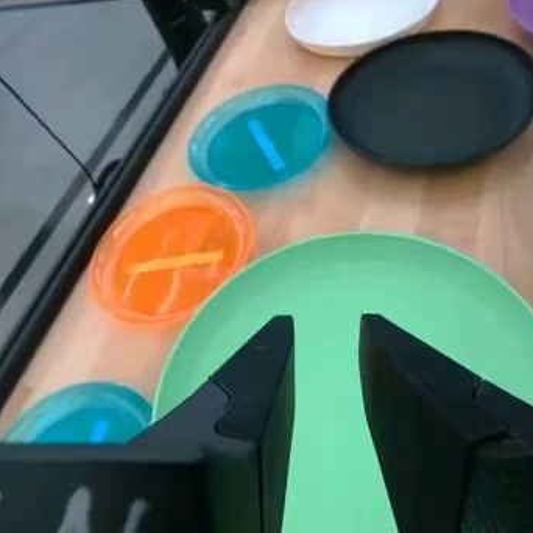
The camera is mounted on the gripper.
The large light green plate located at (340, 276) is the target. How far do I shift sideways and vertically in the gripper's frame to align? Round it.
1 inch right and 4 inches down

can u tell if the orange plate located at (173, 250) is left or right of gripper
Left

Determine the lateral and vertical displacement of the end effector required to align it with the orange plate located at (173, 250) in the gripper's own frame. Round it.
4 inches left / 4 inches down

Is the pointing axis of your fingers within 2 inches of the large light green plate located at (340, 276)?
No

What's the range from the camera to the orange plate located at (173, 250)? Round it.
19 inches

